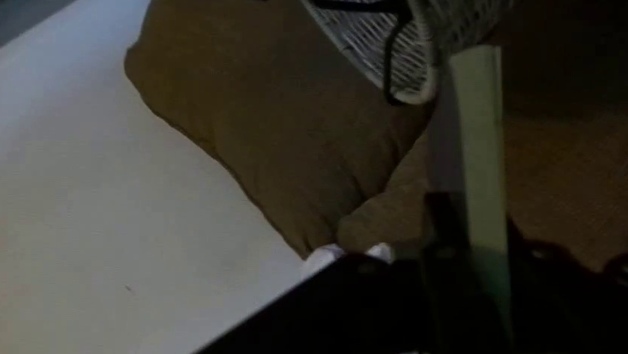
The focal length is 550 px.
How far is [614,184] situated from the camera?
0.401 m

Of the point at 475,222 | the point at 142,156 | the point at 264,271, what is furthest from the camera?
the point at 142,156

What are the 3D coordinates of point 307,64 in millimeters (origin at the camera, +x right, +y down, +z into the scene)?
(-8, -156, 763)

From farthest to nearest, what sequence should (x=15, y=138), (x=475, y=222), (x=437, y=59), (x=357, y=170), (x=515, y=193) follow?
(x=15, y=138)
(x=357, y=170)
(x=515, y=193)
(x=437, y=59)
(x=475, y=222)

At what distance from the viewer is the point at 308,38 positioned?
2.569 feet

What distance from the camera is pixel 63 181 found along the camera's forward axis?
112.8 centimetres

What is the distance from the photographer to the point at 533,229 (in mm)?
426

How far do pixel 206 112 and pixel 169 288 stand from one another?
28.2cm

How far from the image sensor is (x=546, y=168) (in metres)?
0.442

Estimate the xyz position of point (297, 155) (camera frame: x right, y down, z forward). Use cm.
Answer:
(-2.1, -2.8, 71.6)

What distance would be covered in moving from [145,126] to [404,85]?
77.4 cm

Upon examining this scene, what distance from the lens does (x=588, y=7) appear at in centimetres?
49.2

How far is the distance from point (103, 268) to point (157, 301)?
0.145 meters

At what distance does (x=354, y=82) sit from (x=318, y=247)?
8.45 inches

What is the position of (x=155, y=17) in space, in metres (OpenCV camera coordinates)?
(-0.288, -0.292, 1.034)

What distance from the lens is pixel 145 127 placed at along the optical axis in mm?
1111

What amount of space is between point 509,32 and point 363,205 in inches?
9.70

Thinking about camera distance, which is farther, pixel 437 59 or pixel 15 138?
pixel 15 138

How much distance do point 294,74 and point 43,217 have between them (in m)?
0.619

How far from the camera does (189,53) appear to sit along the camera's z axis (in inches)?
36.95

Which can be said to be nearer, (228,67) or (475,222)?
(475,222)

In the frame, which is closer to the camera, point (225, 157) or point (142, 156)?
point (225, 157)

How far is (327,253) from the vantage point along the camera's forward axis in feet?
2.112
